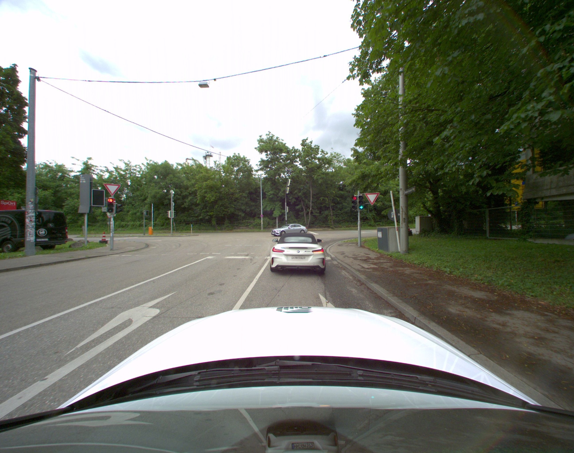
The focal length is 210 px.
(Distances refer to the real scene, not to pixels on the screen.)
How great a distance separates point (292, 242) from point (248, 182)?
34238 millimetres

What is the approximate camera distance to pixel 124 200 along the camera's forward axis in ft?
149

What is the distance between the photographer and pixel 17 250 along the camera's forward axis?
1140 centimetres

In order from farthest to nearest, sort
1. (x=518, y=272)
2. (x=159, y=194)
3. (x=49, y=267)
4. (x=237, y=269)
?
(x=159, y=194) > (x=49, y=267) > (x=237, y=269) > (x=518, y=272)

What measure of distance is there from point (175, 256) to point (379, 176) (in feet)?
42.6

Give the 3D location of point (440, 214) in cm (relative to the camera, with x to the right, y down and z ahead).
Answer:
(1160, -86, 1672)

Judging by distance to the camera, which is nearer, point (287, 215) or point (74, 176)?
point (287, 215)

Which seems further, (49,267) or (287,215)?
(287,215)

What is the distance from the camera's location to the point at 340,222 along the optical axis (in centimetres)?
3984

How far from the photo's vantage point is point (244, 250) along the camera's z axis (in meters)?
12.9

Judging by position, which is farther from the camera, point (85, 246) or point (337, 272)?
point (85, 246)

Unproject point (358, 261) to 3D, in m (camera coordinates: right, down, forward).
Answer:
(2.72, 1.44, 8.67)

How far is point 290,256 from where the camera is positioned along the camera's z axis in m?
6.54

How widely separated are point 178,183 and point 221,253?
31623mm

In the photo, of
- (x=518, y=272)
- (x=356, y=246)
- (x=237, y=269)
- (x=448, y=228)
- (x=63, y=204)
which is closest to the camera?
(x=518, y=272)

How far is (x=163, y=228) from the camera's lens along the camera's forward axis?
128 ft

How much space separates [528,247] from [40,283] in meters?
16.4

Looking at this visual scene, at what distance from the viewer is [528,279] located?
4677mm

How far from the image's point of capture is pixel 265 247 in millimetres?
14404

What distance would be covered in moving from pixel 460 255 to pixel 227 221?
3495cm

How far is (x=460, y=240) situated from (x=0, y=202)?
3305cm

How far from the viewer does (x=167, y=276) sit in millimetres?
6637

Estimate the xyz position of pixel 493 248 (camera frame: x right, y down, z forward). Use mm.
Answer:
(8162, 932, 8666)
